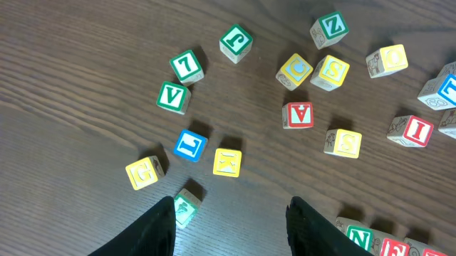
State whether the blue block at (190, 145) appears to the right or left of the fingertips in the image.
Left
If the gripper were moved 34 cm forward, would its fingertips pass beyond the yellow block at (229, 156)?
Yes
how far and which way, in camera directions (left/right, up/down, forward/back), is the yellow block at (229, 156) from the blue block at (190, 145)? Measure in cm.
4.4 cm to the right, 1.3 cm down and 0.1 cm back
